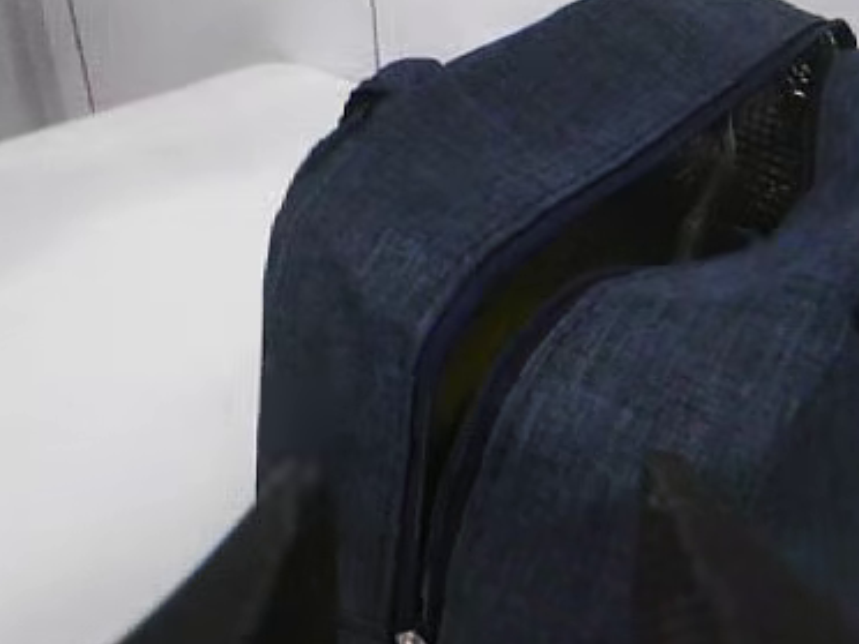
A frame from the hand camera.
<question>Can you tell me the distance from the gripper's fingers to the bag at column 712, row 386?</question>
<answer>About 0.080 m</answer>
